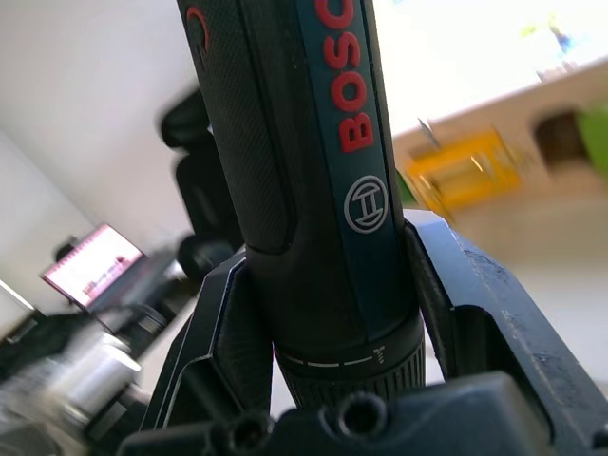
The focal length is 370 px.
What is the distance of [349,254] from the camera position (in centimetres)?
6.9

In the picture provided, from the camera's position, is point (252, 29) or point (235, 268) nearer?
point (252, 29)

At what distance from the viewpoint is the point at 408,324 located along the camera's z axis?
0.08 metres

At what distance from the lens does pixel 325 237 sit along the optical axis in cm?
6.8

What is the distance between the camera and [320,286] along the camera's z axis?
0.235 ft

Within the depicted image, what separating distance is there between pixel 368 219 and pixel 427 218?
0.059 feet

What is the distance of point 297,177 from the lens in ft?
0.21

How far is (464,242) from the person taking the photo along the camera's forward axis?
71 mm

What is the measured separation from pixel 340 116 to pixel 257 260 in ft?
0.11

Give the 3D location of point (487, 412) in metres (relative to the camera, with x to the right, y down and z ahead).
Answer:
(0.021, 0.022, 0.043)

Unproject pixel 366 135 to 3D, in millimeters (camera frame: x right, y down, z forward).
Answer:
(11, -16, 65)

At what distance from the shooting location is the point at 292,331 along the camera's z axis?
0.08 m

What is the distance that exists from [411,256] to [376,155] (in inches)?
0.88

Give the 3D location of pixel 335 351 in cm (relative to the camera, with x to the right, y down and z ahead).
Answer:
(0.6, 2.6, 7.8)

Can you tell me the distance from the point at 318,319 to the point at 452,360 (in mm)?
26

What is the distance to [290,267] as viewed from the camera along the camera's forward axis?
71 millimetres

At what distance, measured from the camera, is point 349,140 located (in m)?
0.06

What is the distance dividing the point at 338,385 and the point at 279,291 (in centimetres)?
2.6

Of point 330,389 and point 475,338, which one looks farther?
point 330,389
